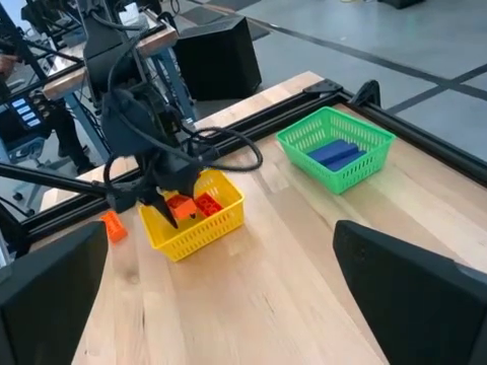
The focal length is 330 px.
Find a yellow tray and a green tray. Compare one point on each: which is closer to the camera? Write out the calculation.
Yellow tray: at (180, 241), depth ≈ 47.8 cm
Green tray: at (326, 126), depth ≈ 59.0 cm
Comparison: 47.8 < 59.0
Closer: yellow tray
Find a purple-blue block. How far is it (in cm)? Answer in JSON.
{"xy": [337, 150], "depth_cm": 53.1}
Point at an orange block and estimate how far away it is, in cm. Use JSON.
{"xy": [117, 232], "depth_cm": 59.1}
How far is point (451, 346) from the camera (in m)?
0.065
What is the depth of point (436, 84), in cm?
201.3
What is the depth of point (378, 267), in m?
0.086
